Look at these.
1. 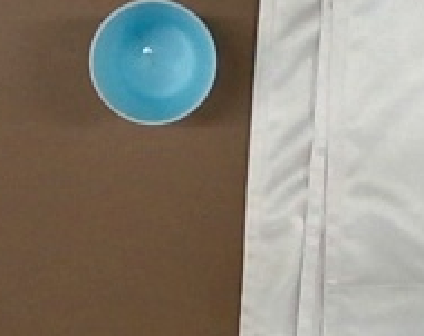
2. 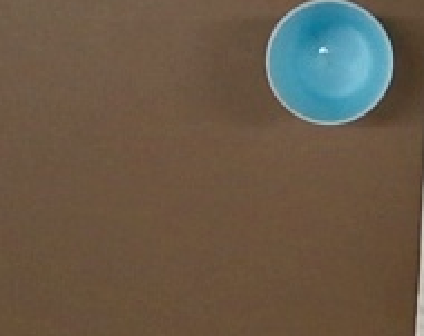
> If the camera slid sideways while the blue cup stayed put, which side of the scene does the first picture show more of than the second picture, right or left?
right
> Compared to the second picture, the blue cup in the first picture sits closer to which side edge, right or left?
left
